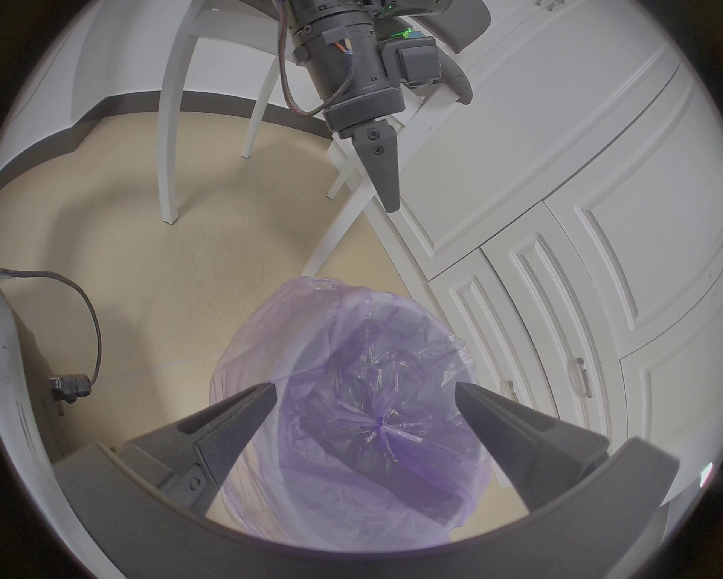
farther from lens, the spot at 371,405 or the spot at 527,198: the spot at 527,198
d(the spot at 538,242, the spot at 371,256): 45.3 centimetres
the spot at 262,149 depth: 57.9 centimetres
